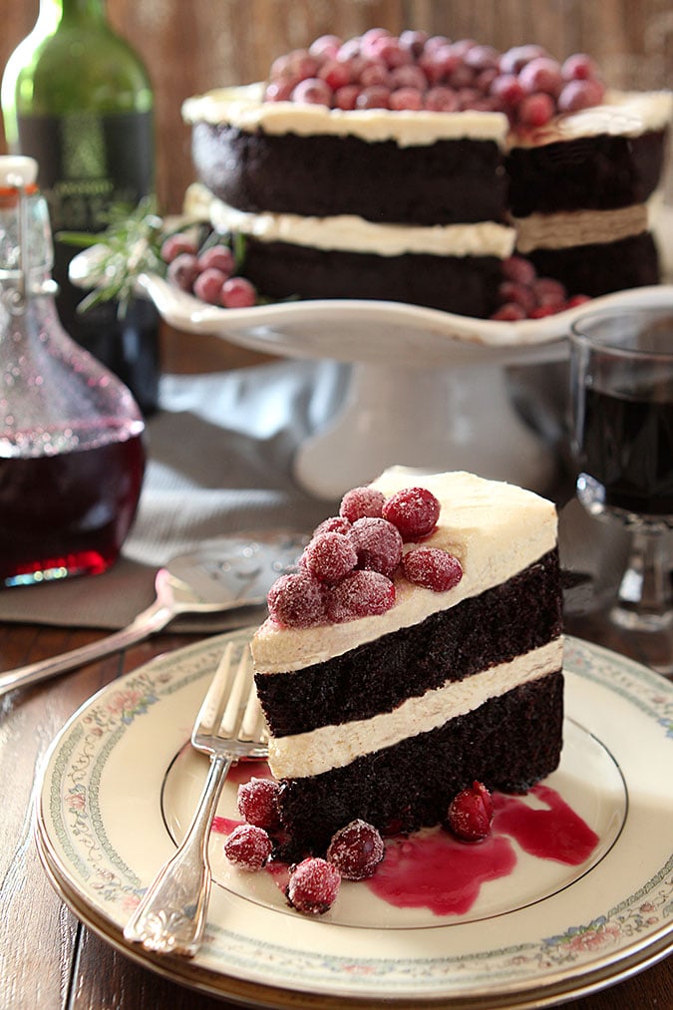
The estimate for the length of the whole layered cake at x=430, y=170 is 19.2 centimetres.
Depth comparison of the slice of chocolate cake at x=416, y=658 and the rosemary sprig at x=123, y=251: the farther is the rosemary sprig.
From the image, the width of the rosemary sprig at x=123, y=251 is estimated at 4.9 centimetres.
